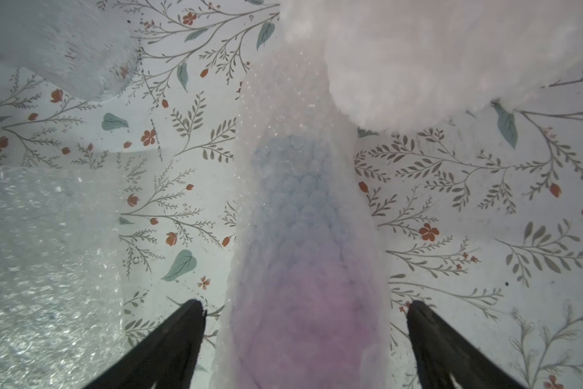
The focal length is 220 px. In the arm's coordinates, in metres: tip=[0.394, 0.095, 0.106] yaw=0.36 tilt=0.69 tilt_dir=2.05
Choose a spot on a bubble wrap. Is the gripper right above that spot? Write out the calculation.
Bubble wrap: at (60, 338)
Going straight down, the gripper lands at: (306, 314)
Offset right in the image ≈ -0.233 m
Offset up in the image ≈ -0.050 m
Image right, in the arm's axes = (cos(yaw), sin(yaw)) = (cos(0.36), sin(0.36)) = (0.936, 0.352)
Image up, in the arm's axes = (-sin(yaw), cos(yaw)) = (-0.352, 0.936)
Move = offset right × image right + offset up × image up = -0.233 × (0.936, 0.352) + (-0.050) × (-0.352, 0.936) = (-0.200, -0.129) m
Goal = tip + move = (0.394, 0.095) + (-0.200, -0.129) = (0.194, -0.034) m
Distance to move = √((-0.200)² + (-0.129)²) = 0.238 m
Lined up (within 0.02 m)? 0.238 ≥ 0.02, so no
